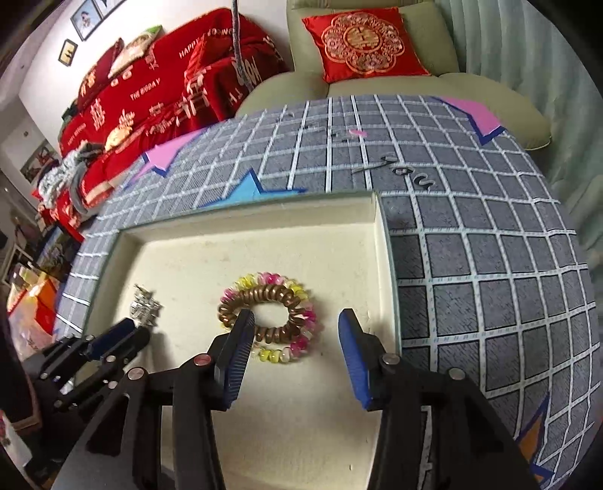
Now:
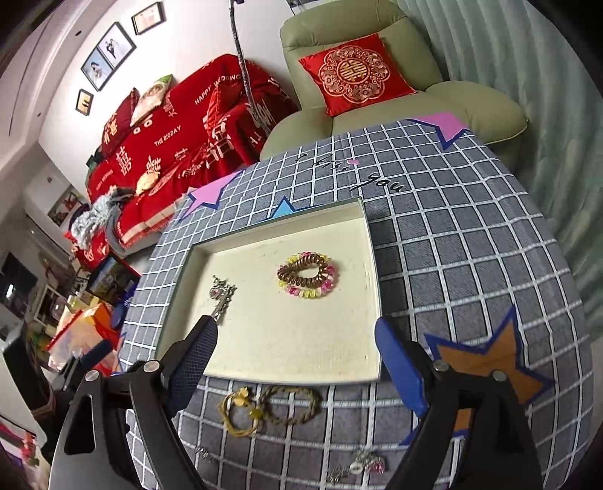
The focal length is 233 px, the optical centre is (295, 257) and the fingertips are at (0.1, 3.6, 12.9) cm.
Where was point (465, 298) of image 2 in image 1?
[503, 387]
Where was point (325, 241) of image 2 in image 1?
[307, 252]
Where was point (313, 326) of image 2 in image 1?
[273, 408]
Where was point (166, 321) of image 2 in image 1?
[85, 328]
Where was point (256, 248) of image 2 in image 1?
[201, 246]
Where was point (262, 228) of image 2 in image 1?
[214, 217]
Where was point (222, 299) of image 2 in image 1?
[143, 321]
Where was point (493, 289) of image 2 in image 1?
[535, 372]
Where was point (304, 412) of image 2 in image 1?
out of view
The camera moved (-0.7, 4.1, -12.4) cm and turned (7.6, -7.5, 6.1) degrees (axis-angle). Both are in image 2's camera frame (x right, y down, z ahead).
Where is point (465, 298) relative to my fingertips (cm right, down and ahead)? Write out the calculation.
Match in image 1: (503, 387)
Lens distortion: too large to triangulate
Depth: about 18.2 cm
Right of the camera: about 16.8 cm
Down from the camera: about 4.0 cm
Offset = (right, down, depth) - fingertips = (16.8, 4.0, 18.2) - (0.1, 3.6, 12.9) = (16.7, 0.4, 5.3) cm
Between the fingers? no
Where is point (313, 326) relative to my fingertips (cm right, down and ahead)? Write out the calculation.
Match in image 1: (273, 408)
Lens distortion: too large to triangulate
Depth: about 23.5 cm
Right of the camera: about 1.9 cm
Down from the camera: about 7.3 cm
Offset = (right, down, depth) - fingertips = (1.9, 7.3, 23.5) - (0.1, 3.6, 12.9) = (1.8, 3.7, 10.6) cm
Between the fingers? no
